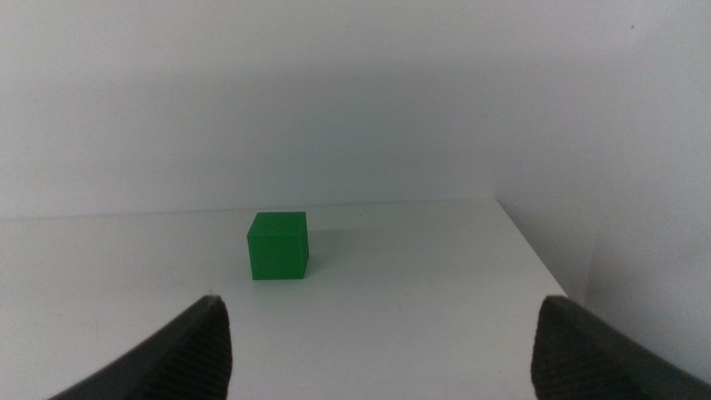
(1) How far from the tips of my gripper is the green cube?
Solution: About 369 millimeters
